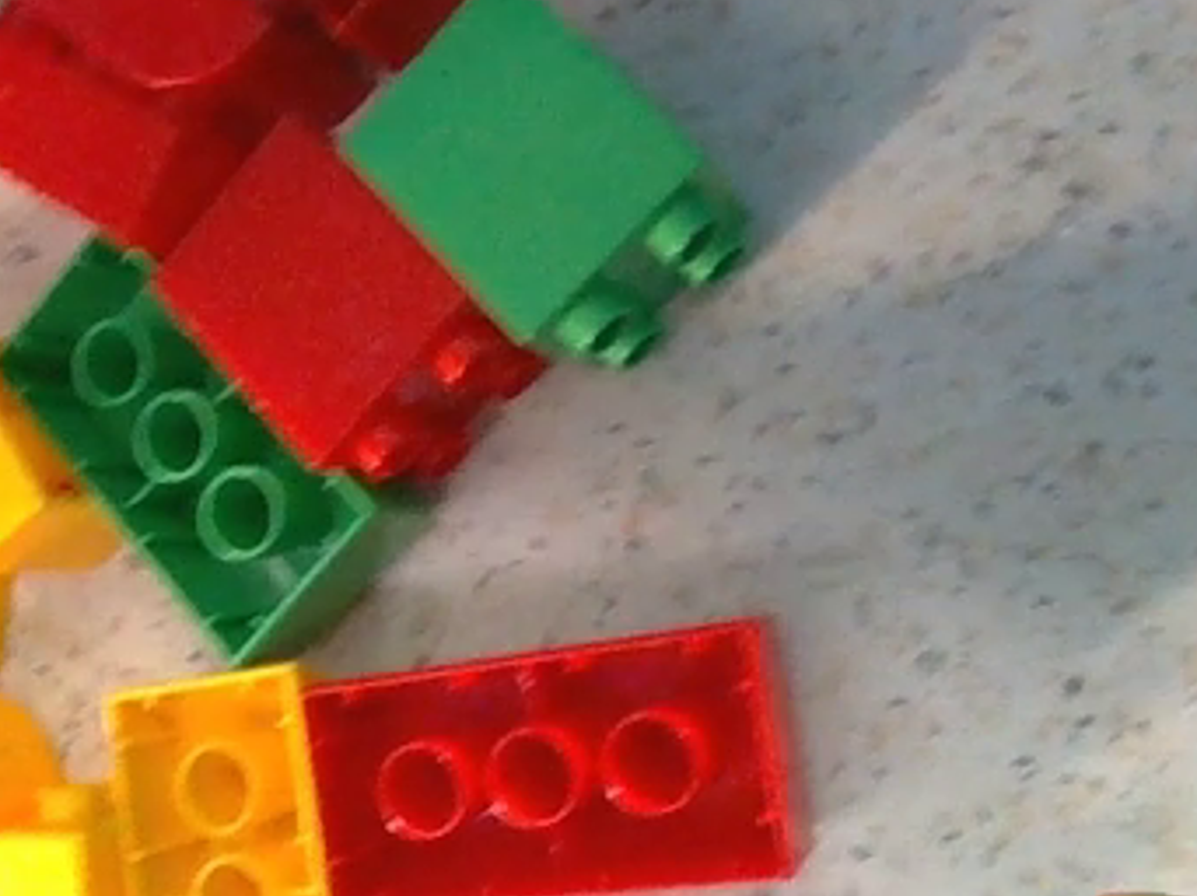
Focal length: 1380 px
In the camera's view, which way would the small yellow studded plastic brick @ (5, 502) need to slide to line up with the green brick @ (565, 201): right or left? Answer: right
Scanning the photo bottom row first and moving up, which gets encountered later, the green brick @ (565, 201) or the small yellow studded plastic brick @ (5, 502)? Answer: the green brick
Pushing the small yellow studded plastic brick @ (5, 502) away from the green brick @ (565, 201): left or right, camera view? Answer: left
